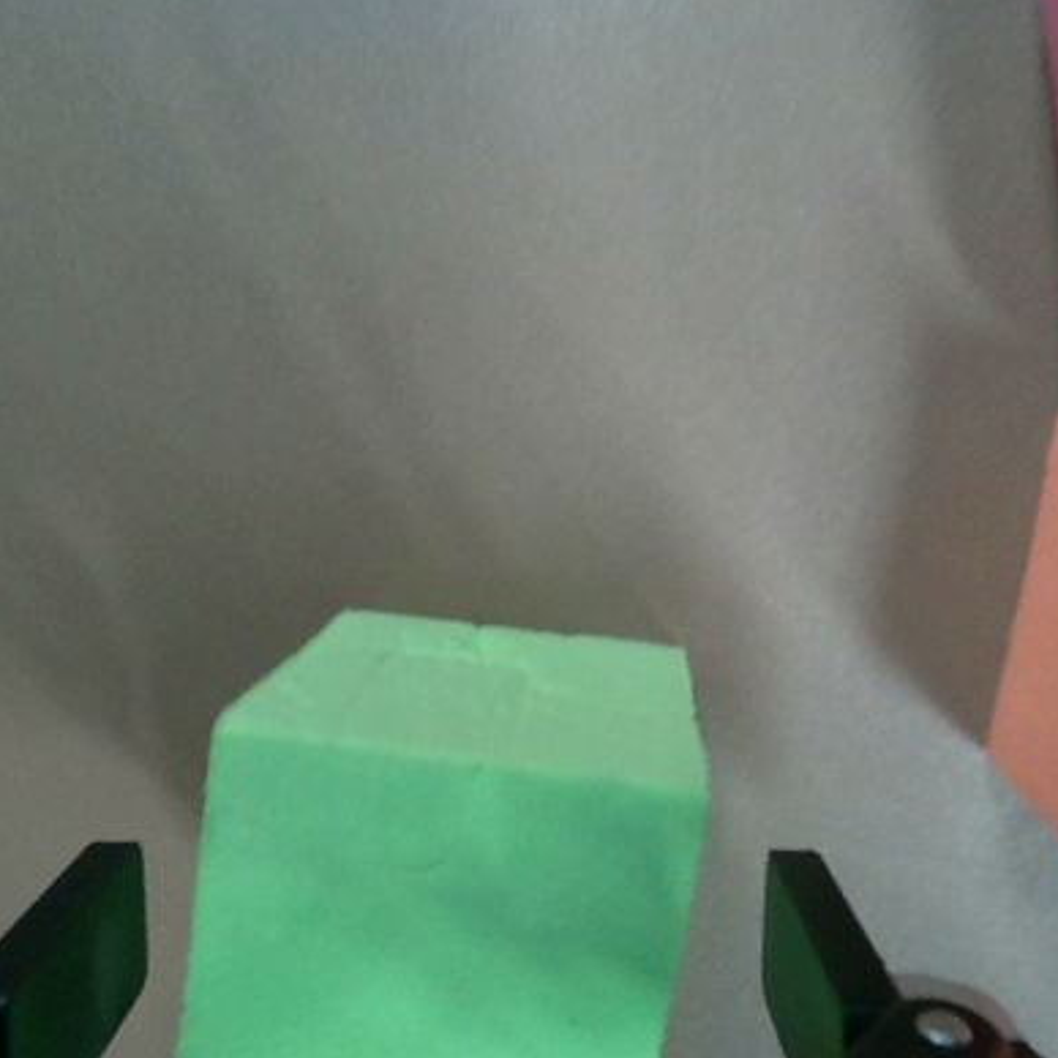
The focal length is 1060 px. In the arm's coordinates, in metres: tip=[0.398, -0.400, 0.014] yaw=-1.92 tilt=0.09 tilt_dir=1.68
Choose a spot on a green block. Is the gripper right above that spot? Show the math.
Green block: at (451, 841)
Spot straight below the gripper: (457, 905)
Offset right in the image ≈ 0.006 m
Offset up in the image ≈ 0.029 m
Image right, in the arm's axes = (cos(yaw), sin(yaw)) = (cos(-1.92), sin(-1.92)) = (-0.342, -0.940)
Image up, in the arm's axes = (-sin(yaw), cos(yaw)) = (0.940, -0.342)
Move = offset right · image right + offset up · image up = 0.006 · (-0.342, -0.940) + 0.029 · (0.940, -0.342) = (0.025, -0.016) m
Goal = tip + move = (0.398, -0.400) + (0.025, -0.016) = (0.423, -0.416) m
Distance to move = √(0.025² + (-0.016)²) = 0.030 m
Lined up (within 0.02 m)? 0.030 ≥ 0.02, so no
